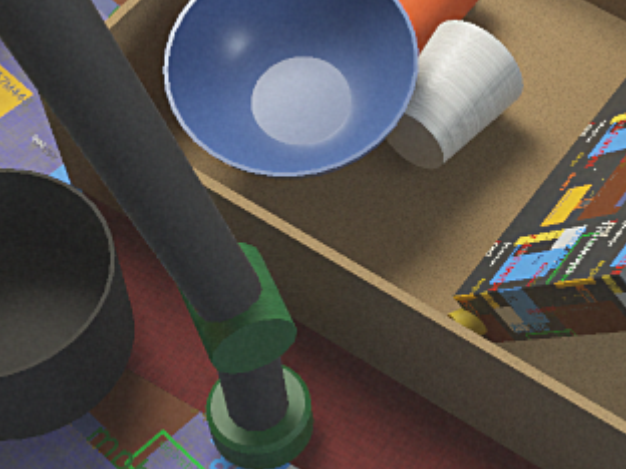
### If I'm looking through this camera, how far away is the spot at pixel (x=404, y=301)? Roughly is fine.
Estimated at 99 cm.

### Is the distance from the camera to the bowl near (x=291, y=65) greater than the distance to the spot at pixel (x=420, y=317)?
Yes.

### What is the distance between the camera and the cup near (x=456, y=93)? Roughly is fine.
I'd estimate 114 cm.

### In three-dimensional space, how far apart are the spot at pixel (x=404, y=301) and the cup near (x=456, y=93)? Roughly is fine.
About 22 cm.

